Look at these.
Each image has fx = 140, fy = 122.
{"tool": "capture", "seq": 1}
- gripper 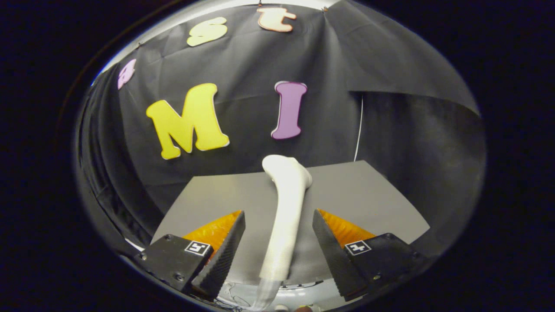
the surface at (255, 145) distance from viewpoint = 612 mm
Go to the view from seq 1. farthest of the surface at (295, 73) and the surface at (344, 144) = the surface at (344, 144)
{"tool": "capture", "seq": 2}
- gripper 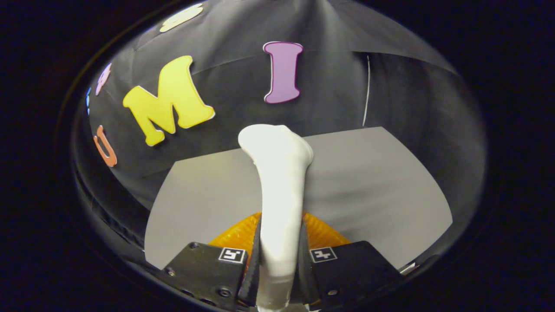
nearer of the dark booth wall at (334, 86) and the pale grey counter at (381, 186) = the pale grey counter
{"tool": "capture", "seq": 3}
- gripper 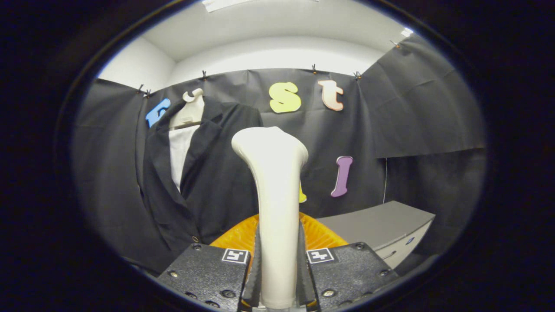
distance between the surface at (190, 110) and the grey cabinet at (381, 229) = 758 mm
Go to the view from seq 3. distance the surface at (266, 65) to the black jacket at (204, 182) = 980 mm
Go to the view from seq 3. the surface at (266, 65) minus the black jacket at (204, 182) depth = 500 mm
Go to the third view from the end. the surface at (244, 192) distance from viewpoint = 291 mm
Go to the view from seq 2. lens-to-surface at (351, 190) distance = 160 mm
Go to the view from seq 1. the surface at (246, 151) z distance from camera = 612 mm
